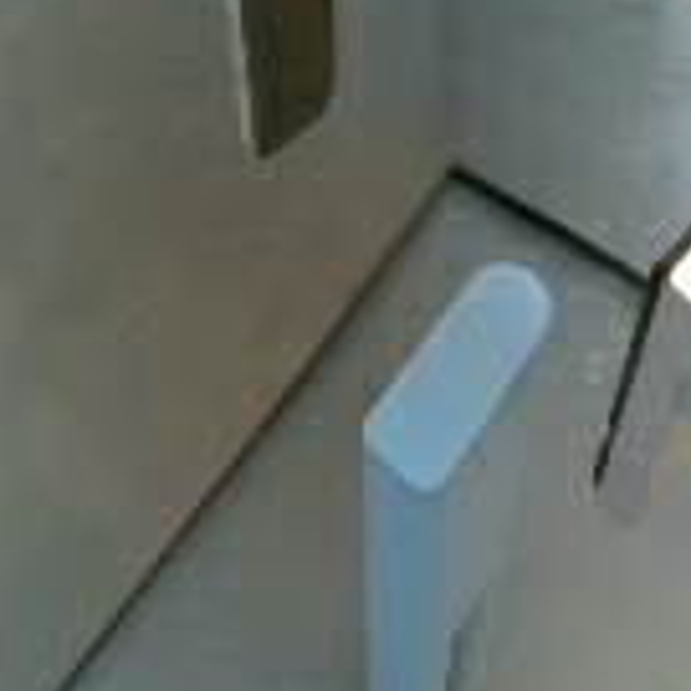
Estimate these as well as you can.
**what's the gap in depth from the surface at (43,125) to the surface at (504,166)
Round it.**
0.11 m

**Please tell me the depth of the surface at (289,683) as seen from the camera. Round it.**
0.29 m

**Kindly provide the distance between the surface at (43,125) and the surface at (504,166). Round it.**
0.22 m

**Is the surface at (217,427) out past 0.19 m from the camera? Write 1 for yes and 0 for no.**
1

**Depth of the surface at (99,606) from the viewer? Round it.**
0.30 m

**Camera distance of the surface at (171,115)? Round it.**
0.33 m

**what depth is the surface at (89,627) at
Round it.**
0.30 m

